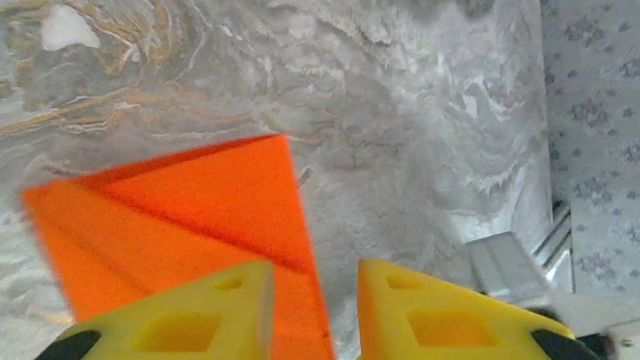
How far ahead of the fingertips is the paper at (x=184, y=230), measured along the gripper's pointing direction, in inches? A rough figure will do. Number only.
2
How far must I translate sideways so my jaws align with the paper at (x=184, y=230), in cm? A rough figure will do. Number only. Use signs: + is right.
-4
